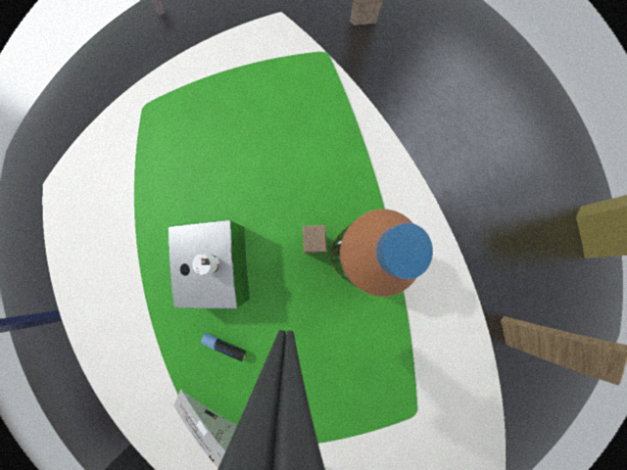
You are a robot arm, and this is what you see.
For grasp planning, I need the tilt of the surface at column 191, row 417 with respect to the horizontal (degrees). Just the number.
32
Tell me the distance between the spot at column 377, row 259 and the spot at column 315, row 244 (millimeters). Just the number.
56
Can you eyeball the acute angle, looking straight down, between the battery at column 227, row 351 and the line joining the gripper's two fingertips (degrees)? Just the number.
17
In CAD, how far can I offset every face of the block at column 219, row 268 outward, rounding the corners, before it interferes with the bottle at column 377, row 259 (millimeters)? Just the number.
89
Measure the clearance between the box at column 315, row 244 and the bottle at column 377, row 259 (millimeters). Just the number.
9
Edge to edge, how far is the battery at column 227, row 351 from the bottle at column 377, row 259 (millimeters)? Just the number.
132
